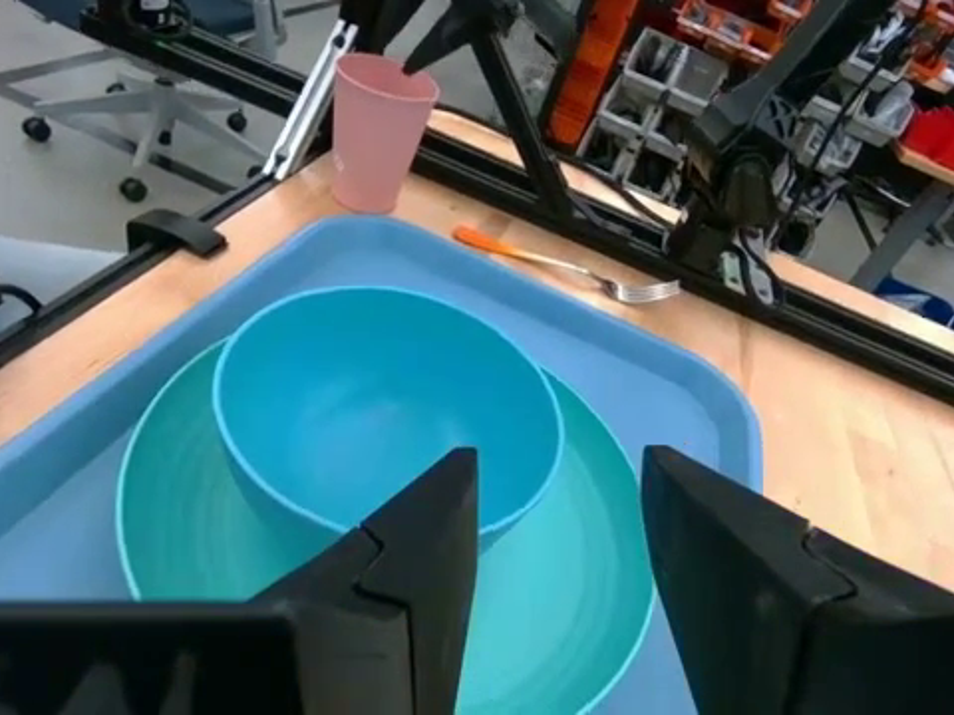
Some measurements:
the cup at (384, 100) sideways distance from gripper: Left 9.5 centimeters.
jaw alignment to the tray at (8, 539): Left 21.1 centimeters, then down 10.4 centimeters.
the bowl at (370, 378) left-right offset: Left 7.3 centimeters.
